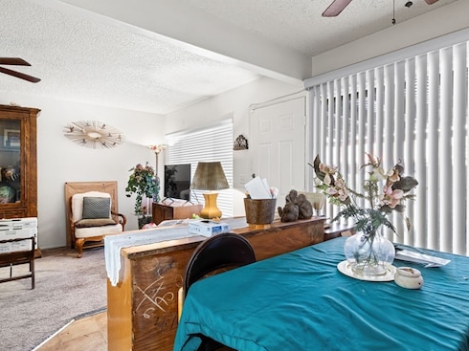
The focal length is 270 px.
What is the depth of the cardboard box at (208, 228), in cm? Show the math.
Edges: (187, 227), (229, 230)
Physical size ≈ 23.2 cm
Size in the image = √((229 - 187)² + (230 - 227)²) = 42 px
Depth = focal length × physical size / size in the image = 270 × 23.2 / 42 = 149.1 cm
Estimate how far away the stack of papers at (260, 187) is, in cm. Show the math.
Edges: (244, 187), (270, 187)
Physical size ≈ 16.5 cm
Size in the image = 270 - 244 = 26 px
Depth = focal length × physical size / size in the image = 270 × 16.5 / 26 = 171.3 cm
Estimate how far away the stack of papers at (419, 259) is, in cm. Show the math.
Edges: (395, 251), (448, 264)
Physical size ≈ 28.6 cm
Size in the image = √((448 - 395)² + (264 - 251)²) = 55 px
Depth = focal length × physical size / size in the image = 270 × 28.6 / 55 = 140.4 cm
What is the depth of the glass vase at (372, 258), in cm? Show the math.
Edges: (344, 255), (395, 255)
Physical size ≈ 23.4 cm
Size in the image = 395 - 344 = 51 px
Depth = focal length × physical size / size in the image = 270 × 23.4 / 51 = 123.9 cm
